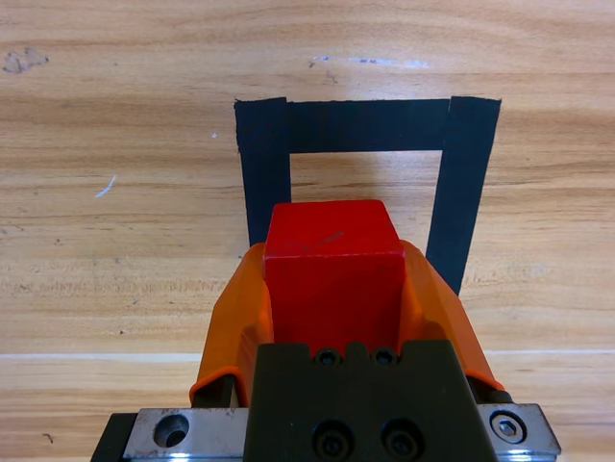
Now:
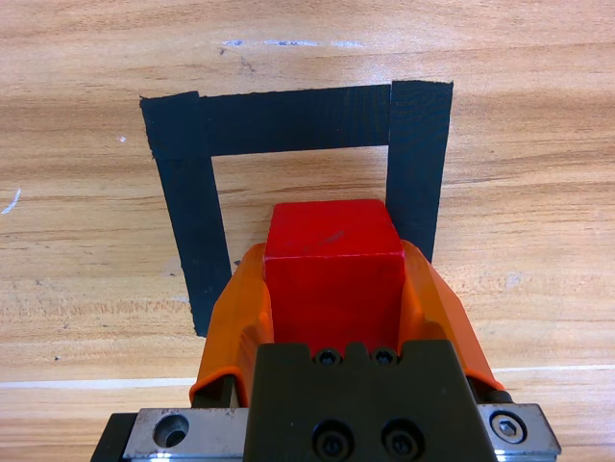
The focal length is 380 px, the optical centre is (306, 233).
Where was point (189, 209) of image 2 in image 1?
[264, 199]
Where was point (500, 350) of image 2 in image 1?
[520, 334]
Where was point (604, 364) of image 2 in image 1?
[609, 349]
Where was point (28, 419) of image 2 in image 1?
[85, 389]
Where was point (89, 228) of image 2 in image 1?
[172, 213]
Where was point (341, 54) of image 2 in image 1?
[411, 72]
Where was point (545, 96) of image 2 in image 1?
[575, 114]
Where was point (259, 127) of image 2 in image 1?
[335, 130]
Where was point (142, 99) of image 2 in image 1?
[237, 102]
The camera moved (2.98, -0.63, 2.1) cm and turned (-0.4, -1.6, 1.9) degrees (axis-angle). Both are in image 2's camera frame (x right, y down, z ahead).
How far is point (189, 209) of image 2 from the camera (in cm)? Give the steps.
Match in image 1: (264, 199)
Lens distortion: small
Corrected for the turn = (264, 199) rotated by (0.4, 1.6, -1.9) degrees = (274, 198)
Disparity in x = 274 - 189 = 85 px
Pixels from centre = 274 - 306 = -32 px
Depth = (focal length · move right - pixels from centre · move ahead) / disparity = (380 · 2.98 - (-32) · 2.1) / 85 = (1132.4 - (-67.2)) / 85 = 1199.6 / 85 = 14.1 cm
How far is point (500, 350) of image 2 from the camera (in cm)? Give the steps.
Match in image 1: (520, 334)
Lens distortion: small
Corrected for the turn = (520, 334) rotated by (0.4, 1.6, -1.9) degrees = (537, 325)
Disparity in x = 537 - 500 = 37 px
Pixels from centre = 537 - 306 = 231 px
Depth = (focal length · move right - pixels from centre · move ahead) / disparity = (380 · 2.98 - 231 · 2.1) / 37 = (1132.4 - 485.1) / 37 = 647.3 / 37 = 17.5 cm
